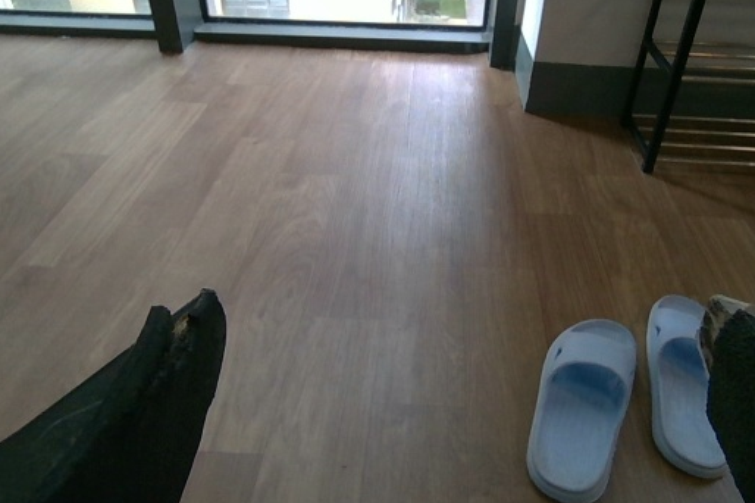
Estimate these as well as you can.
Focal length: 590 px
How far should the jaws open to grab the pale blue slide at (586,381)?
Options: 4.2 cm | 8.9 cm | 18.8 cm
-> 8.9 cm
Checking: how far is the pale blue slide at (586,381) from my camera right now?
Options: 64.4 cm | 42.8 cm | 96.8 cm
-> 64.4 cm
